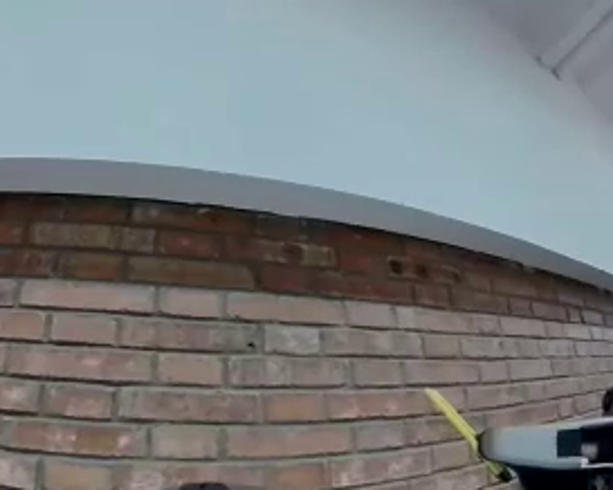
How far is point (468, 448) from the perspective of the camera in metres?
0.66

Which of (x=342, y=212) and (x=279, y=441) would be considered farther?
(x=342, y=212)

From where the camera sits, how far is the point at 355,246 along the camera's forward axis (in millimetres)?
750

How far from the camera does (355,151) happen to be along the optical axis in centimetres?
66.4

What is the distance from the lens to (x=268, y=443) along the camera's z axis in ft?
1.61

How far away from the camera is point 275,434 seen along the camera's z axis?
502 mm

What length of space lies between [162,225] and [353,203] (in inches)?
13.67

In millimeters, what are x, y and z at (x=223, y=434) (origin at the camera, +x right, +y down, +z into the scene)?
(-117, 296, 465)

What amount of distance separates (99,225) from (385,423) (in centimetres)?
64.3

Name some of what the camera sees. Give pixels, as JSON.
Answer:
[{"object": "knife", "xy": [452, 419]}]

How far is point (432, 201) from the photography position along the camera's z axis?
0.70 meters

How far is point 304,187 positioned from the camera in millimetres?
580

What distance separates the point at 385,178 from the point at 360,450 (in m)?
0.49

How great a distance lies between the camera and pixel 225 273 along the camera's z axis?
59.2 cm

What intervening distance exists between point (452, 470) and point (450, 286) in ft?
1.34

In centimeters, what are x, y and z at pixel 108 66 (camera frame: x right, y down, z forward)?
(-33.3, -34.7, 53.0)

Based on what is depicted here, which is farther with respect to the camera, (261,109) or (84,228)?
(261,109)
